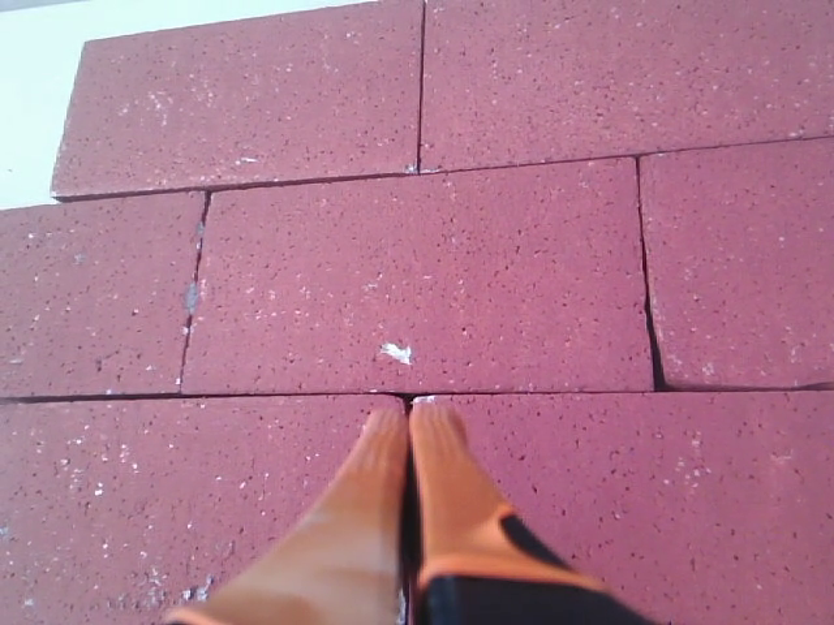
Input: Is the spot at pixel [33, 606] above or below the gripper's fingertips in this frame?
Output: Below
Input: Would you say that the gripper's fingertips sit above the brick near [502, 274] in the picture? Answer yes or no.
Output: No
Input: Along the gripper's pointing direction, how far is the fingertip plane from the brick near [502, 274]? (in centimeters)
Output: 20.0 centimeters
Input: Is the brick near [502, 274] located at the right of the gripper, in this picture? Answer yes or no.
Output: Yes
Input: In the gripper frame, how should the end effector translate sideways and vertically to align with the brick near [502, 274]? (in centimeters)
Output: 4.6 centimeters to the right / 3.4 centimeters down
